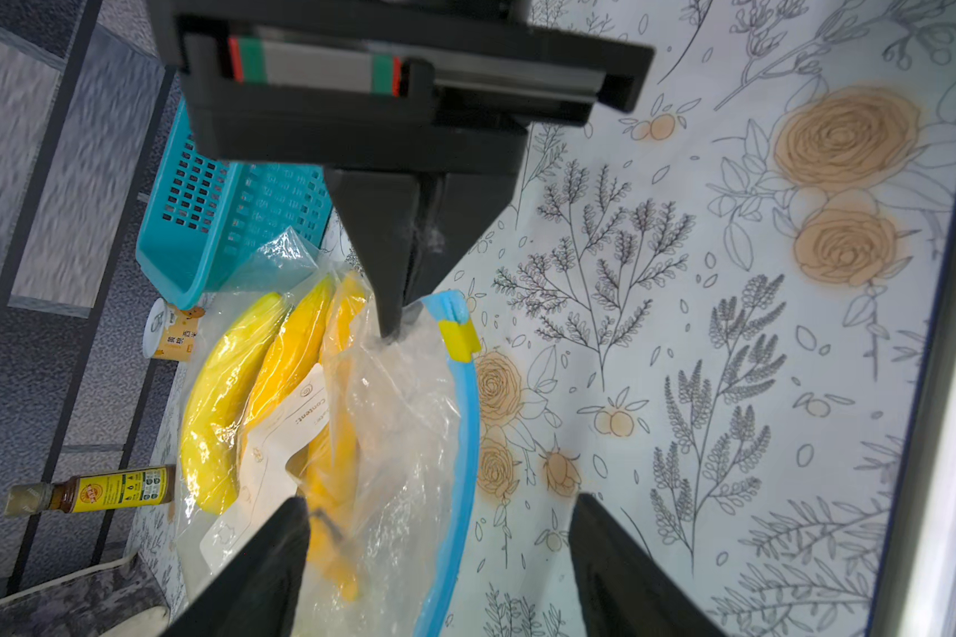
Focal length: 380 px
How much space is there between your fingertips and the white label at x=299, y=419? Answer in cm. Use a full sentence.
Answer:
The gap from the gripper tips to the white label at x=299, y=419 is around 16.7 cm.
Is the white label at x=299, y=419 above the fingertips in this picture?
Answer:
Yes.
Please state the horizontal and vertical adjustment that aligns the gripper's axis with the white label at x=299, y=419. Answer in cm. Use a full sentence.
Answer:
It's 8.4 cm to the left and 8.2 cm down in the gripper's frame.
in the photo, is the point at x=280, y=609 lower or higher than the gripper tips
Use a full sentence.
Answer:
The point at x=280, y=609 is lower in the photo.
